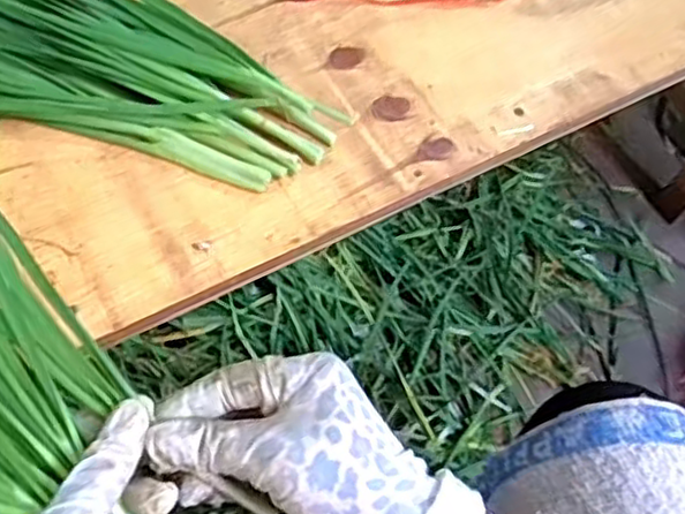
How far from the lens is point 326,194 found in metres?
0.456

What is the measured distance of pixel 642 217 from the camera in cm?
133.0

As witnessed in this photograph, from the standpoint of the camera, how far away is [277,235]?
434mm

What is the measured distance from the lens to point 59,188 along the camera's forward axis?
1.397 feet

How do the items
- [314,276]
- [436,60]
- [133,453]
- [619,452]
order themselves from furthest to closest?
[314,276], [619,452], [436,60], [133,453]

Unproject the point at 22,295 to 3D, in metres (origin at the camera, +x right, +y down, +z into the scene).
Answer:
(-0.147, 0.018, 0.341)

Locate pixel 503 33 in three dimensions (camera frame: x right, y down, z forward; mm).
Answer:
(113, -160, 552)

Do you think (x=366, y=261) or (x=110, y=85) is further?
(x=366, y=261)

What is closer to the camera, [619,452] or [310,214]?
[310,214]

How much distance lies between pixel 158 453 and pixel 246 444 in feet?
0.127

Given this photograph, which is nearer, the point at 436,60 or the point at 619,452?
the point at 436,60

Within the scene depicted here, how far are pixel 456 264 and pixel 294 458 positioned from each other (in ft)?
2.767

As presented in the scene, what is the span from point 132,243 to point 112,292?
0.032m

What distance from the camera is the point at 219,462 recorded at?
327 mm

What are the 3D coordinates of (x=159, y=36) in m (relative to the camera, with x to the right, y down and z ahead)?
(-0.115, -0.138, 0.463)

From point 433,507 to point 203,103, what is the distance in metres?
0.260

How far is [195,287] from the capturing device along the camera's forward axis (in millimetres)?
407

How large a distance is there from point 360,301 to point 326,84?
1.950ft

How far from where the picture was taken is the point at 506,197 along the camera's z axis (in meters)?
1.162

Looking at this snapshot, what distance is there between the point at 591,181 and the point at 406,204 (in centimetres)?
96.6

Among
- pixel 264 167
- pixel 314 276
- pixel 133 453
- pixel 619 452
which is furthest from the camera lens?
pixel 314 276

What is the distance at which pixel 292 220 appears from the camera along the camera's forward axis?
17.40 inches

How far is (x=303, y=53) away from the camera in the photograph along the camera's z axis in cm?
51.0
